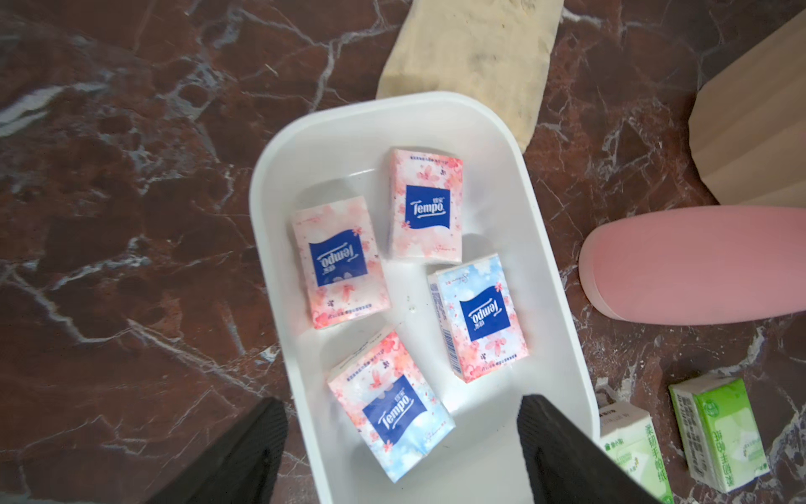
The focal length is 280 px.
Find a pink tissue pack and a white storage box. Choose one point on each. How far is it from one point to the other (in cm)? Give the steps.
Pink tissue pack: pixel (345, 282), depth ≈ 18.3 cm
White storage box: pixel (323, 161), depth ≈ 19.2 cm
Difference in the image plane ≈ 7.7 cm
Depth difference = 19.2 - 18.3 = 0.9 cm
Straight-line distance = sqrt(difference in the image plane^2 + depth difference^2) = sqrt(7.7^2 + 0.9^2) = 7.8 cm
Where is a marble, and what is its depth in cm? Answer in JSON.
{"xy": [149, 93], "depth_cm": 20.4}
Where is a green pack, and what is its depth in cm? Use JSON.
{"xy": [723, 448], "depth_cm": 23.0}
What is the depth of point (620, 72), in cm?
29.1
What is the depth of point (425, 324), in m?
0.221
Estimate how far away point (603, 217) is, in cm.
26.8
